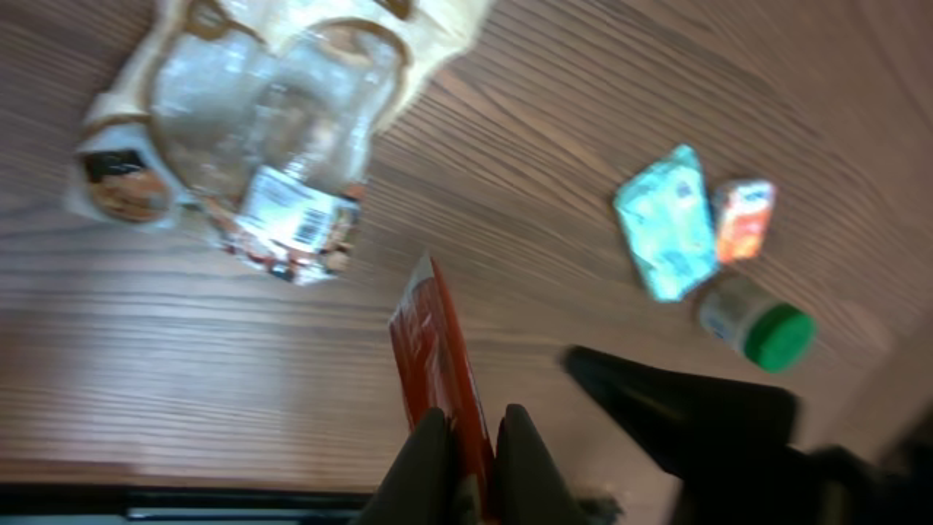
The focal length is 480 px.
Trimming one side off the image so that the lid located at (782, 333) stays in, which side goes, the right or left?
Left.

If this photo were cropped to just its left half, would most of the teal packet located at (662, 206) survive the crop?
No.

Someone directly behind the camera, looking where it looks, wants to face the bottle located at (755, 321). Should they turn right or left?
Right.

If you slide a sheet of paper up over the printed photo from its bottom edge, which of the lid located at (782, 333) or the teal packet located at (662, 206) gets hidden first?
The lid.

